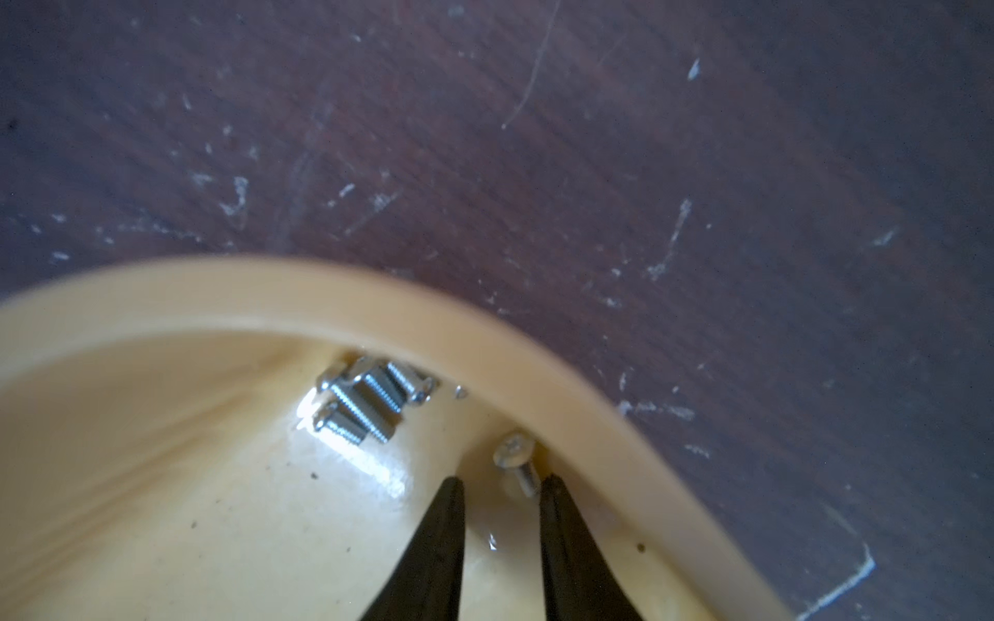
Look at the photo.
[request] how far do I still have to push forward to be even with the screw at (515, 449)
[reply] Around 0.006 meters to go.
